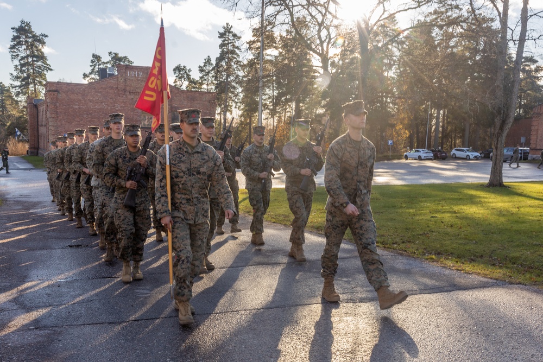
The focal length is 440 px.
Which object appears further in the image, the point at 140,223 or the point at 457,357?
the point at 140,223

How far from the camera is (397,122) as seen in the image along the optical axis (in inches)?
2549

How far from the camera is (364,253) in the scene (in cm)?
513

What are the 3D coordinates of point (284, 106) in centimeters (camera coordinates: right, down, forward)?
(157, -887, 5241)

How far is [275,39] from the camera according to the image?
1884cm

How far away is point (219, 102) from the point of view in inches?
2486

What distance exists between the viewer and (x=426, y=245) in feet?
27.3

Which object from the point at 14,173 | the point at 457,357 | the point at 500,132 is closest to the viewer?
the point at 457,357

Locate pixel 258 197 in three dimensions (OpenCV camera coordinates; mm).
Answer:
(-259, 317, 8609)

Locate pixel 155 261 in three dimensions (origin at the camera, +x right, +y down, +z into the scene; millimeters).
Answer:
(-1927, 1338, 7324)

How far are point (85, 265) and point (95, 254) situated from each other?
0.77 m

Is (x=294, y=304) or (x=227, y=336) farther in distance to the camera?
(x=294, y=304)

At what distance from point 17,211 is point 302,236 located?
399 inches

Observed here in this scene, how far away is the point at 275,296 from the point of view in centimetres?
550

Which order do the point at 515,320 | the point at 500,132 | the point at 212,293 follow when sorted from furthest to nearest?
the point at 500,132 → the point at 212,293 → the point at 515,320

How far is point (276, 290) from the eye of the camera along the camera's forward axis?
5742 millimetres

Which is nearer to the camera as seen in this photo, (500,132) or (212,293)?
(212,293)

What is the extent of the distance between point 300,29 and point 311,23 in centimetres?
54

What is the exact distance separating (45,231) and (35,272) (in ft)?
12.5

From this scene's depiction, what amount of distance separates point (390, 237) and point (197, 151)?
5.42 metres

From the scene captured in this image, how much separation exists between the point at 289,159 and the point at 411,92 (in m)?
11.9

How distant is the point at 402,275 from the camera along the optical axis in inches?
251

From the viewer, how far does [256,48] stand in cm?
2128
